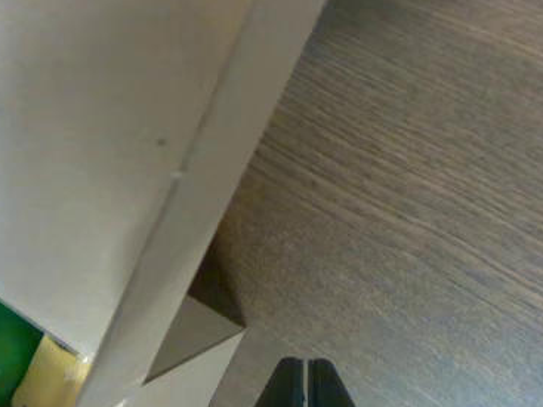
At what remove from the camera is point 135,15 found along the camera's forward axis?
0.514ft

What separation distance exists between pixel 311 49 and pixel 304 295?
0.12 metres

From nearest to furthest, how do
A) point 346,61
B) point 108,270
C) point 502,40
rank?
point 108,270 → point 502,40 → point 346,61

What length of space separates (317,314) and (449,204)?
0.267 feet

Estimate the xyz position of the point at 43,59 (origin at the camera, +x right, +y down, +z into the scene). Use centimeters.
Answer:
(-7.6, -4.9, 16.7)

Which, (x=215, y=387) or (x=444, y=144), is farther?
(x=215, y=387)

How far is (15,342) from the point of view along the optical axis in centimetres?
25.8

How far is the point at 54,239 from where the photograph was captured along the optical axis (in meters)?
0.16

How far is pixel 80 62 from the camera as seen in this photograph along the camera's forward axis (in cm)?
16.3

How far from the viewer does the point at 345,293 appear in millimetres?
229

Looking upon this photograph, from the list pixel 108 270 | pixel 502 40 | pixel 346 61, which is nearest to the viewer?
pixel 108 270

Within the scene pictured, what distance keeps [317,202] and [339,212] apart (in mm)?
12

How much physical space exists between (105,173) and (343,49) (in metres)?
0.13

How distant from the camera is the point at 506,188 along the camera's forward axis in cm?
20.6

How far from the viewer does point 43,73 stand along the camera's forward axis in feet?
0.55

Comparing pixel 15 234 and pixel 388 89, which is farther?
pixel 388 89

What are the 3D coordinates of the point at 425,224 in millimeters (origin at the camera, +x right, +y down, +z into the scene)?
(71, 10, 217)

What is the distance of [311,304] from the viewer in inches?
9.21

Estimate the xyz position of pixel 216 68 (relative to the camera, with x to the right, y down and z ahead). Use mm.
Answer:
(-16, -41, 147)

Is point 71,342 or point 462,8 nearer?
point 71,342

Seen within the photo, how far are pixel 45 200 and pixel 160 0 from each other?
0.247ft

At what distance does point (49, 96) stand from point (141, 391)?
102 millimetres

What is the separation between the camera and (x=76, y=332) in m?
0.16
